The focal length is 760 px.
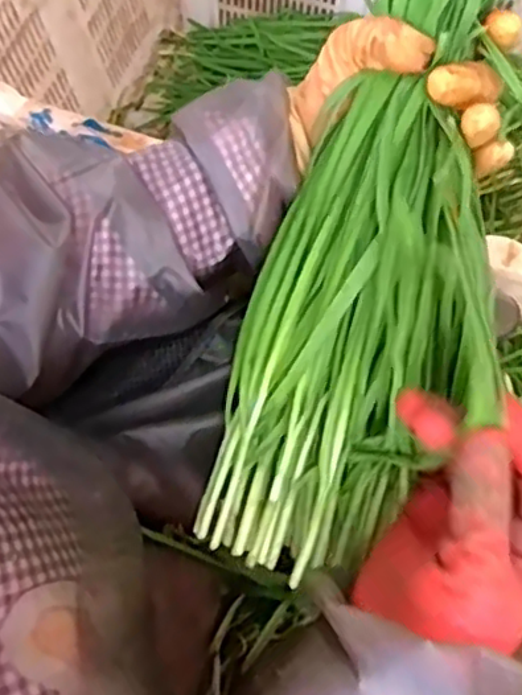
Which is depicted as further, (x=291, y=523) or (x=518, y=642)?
(x=291, y=523)

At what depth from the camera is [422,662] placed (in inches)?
11.38

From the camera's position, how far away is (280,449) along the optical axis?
377 mm

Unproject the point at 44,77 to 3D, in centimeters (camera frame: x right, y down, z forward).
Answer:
(-26.1, -32.5, 88.7)

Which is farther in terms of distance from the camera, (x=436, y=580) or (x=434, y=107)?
(x=434, y=107)

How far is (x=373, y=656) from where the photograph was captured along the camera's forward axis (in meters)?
0.293

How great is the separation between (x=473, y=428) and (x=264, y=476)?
117mm

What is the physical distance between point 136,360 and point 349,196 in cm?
17.6

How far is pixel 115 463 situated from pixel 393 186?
0.759 feet

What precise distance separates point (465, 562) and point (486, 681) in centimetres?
4.4

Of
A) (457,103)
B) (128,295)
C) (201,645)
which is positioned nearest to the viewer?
(457,103)

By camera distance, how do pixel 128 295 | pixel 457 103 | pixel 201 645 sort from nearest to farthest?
pixel 457 103, pixel 128 295, pixel 201 645

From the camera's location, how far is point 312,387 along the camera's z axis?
1.199ft

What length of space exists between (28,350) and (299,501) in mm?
149

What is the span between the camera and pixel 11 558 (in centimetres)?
27.8

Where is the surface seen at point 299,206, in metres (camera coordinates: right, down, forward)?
(0.020, -0.073, 0.386)

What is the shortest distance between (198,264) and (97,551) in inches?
6.22

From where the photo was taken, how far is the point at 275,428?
37.6 centimetres

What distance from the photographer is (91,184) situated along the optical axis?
1.297 ft

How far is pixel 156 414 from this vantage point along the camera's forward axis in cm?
45.5

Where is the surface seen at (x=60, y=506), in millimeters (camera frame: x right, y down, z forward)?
(-84, 66, 330)

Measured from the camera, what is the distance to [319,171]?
38.4 cm
